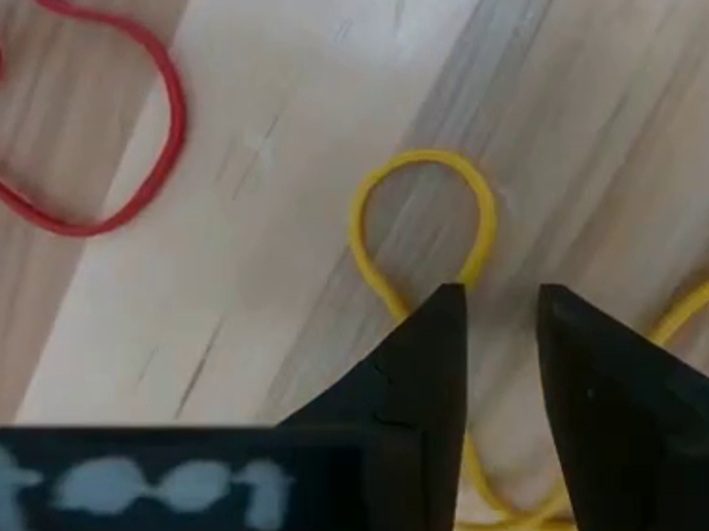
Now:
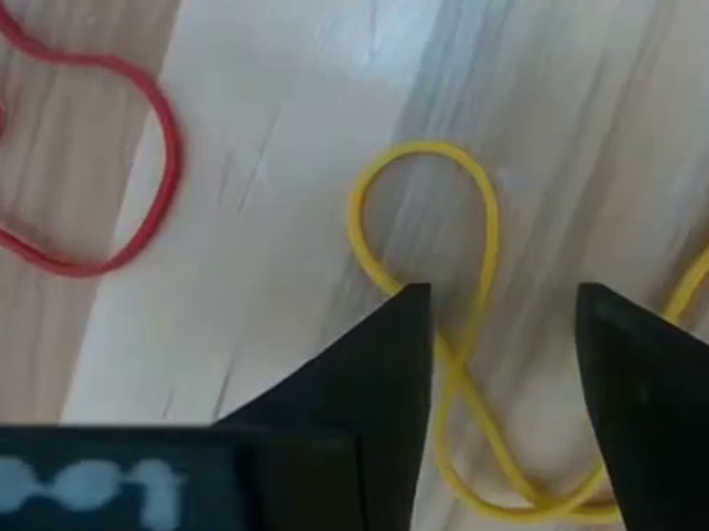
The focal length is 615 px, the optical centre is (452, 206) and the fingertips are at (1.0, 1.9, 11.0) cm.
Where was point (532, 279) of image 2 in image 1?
[521, 300]
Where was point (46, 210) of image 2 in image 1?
[39, 162]
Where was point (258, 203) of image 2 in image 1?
[258, 185]
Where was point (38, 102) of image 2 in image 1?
[42, 52]
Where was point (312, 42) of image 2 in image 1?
[333, 33]
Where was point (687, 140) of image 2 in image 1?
[696, 185]
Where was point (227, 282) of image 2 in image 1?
[216, 262]
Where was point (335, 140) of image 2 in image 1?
[344, 135]
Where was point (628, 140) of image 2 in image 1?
[640, 176]
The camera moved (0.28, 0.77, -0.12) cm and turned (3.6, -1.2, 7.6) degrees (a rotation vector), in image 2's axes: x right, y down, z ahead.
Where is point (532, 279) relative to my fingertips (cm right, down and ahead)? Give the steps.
Match in image 1: (521, 300)
Lens distortion: small
With the camera's turn undone = (521, 300) rotated by (-3.6, 1.2, -7.6) degrees = (549, 329)
Parallax in y = 329 - 279 = 50 px
Pixels from centre = 329 - 206 = 123 px
Depth = (focal length × move down - pixels from centre × move ahead) / parallax = (615 × 0.77 - 123 × (-0.12)) / 50 = (473.55 - (-14.76)) / 50 = 488.31 / 50 = 9.8 cm
Right of the camera = (x - centre x) × depth / focal length = (532 - 452) × 9.8 / 615 = 1.3 cm
Down from the camera = (y - centre y) × depth / focal length = (279 - 206) × 9.8 / 615 = 1.2 cm
Offset = (right, down, depth) - fingertips = (1.3, 1.2, 9.8) - (1.0, 1.9, 11.0) = (0.3, -0.7, -1.2) cm
Would the fingertips close on that exact spot? maybe
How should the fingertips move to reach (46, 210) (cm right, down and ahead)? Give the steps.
Match in image 1: (39, 162)
Lens distortion: small
With the camera's turn undone = (39, 162) rotated by (-3.6, 1.2, -7.6) degrees = (58, 254)
Parallax in y = 254 - 210 = 44 px
Pixels from centre = 254 - 206 = 48 px
Depth = (focal length × move down - pixels from centre × move ahead) / parallax = (615 × 0.77 - 48 × (-0.12)) / 44 = (473.55 - (-5.76)) / 44 = 479.31 / 44 = 10.9 cm
Right of the camera = (x - centre x) × depth / focal length = (46 - 452) × 10.9 / 615 = -7.2 cm
Down from the camera = (y - centre y) × depth / focal length = (210 - 206) × 10.9 / 615 = 0.1 cm
Offset = (right, down, depth) - fingertips = (-7.2, 0.1, 10.9) - (1.0, 1.9, 11.0) = (-8.2, -1.8, -0.1) cm
Would the fingertips close on that exact spot? no
